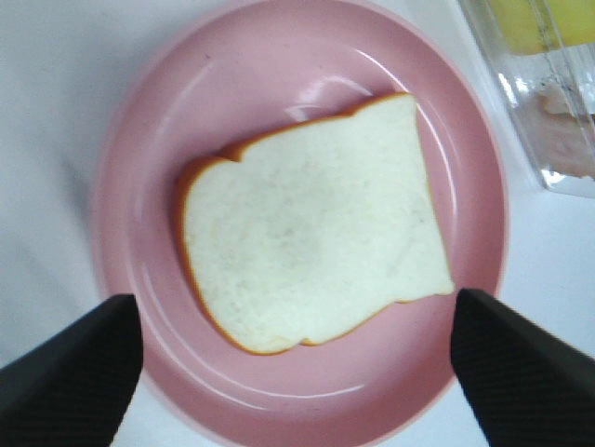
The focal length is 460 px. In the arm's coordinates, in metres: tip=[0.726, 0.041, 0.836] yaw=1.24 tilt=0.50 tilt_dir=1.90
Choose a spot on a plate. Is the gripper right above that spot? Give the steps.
Plate: pixel (258, 67)
Where the gripper would land: (216, 266)
Gap right in the image ≈ 0.024 m
Gap up in the image ≈ 0.088 m
Image right, in the arm's axes = (cos(yaw), sin(yaw)) = (cos(1.24), sin(1.24)) = (0.325, 0.946)
Image up, in the arm's axes = (-sin(yaw), cos(yaw)) = (-0.946, 0.325)
Move = gap right × image right + gap up × image up = 0.024 × (0.325, 0.946) + 0.088 × (-0.946, 0.325) = (-0.075, 0.051) m
Target = tip + move = (0.726, 0.041) + (-0.075, 0.051) = (0.651, 0.092) m
Length of the move = √((-0.075)² + 0.051²) = 0.091 m
Lined up (within 0.02 m)? 0.091 ≥ 0.02, so no
